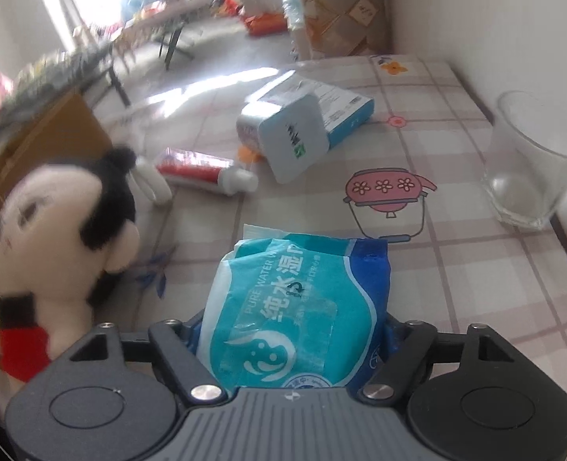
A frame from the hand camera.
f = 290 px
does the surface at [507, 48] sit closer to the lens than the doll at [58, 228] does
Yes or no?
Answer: no
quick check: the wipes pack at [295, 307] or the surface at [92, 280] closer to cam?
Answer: wipes pack at [295, 307]
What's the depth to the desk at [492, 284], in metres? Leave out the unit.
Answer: 0.146
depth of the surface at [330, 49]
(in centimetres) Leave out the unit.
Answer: 57.9
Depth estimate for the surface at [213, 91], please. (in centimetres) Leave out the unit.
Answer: 37.7
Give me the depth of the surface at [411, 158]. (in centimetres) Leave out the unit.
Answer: 22.6
